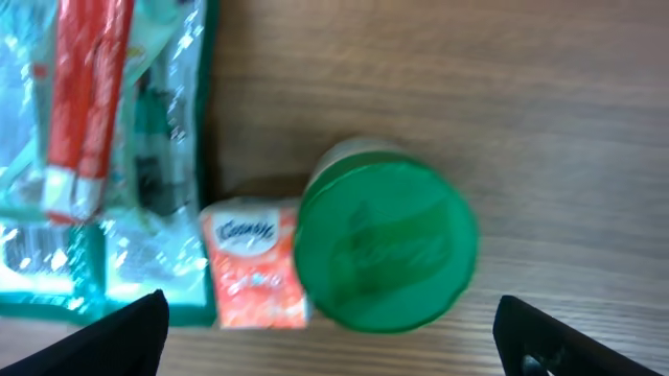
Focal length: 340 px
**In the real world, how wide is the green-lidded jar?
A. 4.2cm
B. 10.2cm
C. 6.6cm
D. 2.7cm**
C.

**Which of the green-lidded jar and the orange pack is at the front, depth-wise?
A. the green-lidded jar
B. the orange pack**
A.

